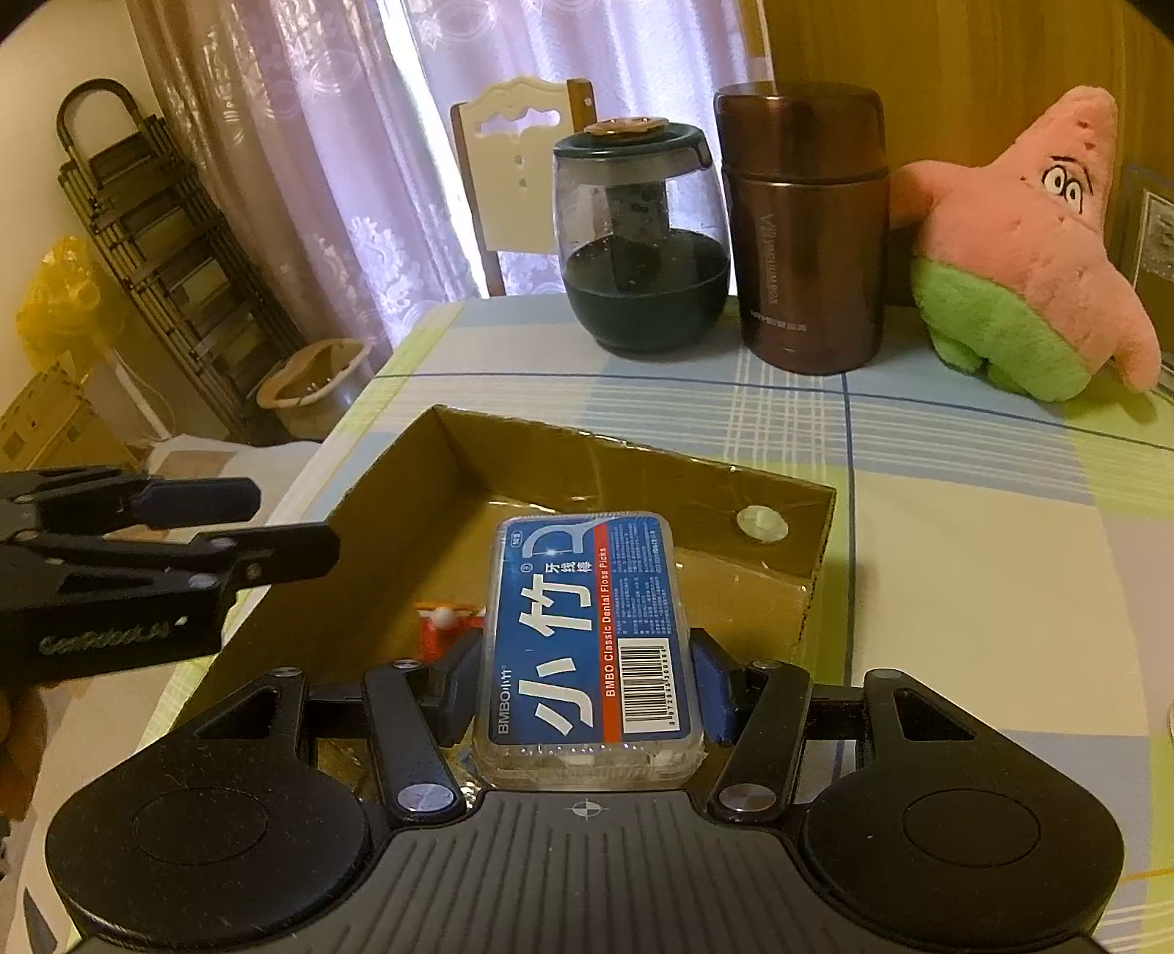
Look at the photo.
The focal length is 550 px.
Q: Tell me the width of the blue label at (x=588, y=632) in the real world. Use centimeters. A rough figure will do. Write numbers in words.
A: four centimetres
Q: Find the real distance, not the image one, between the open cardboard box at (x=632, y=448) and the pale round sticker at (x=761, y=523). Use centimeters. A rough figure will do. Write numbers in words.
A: seven centimetres
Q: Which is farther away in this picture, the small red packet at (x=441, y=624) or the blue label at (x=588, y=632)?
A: the small red packet
